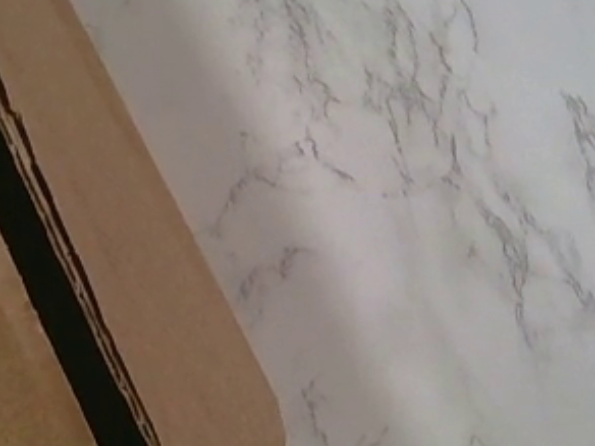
Operator: I want to know how far the spot at (x=133, y=104) is from the camera. [inches] Tell me briefly.
Robot: I'd say 13.0 inches.
Operator: How far apart, point to point, are the spot at (x=593, y=420) and the spot at (x=398, y=190)? [inches] Tell me briefly.
Robot: roughly 4.9 inches
Operator: How far away from the viewer does the spot at (x=322, y=155) sit? [inches] Tell me briefly.
Robot: Approximately 13.9 inches.
Operator: So how far away from us is the spot at (x=408, y=373) in this picture? [inches] Tell me briefly.
Robot: Looks like 12.6 inches.
Operator: What's the distance from my viewpoint to the spot at (x=416, y=440)? [inches] Tell me briefly.
Robot: Its depth is about 12.1 inches.
Operator: Roughly how far is the spot at (x=416, y=440) from the spot at (x=408, y=373) in the actual scene? [inches] Tell me briefly.
Robot: 1.0 inches or so.
Operator: What is the distance between the camera and the spot at (x=398, y=190)? [inches] Tell me briefly.
Robot: 14.1 inches.
Operator: How much distance separates the camera from the spot at (x=593, y=420)? [inches] Tell me briefly.
Robot: About 13.4 inches.
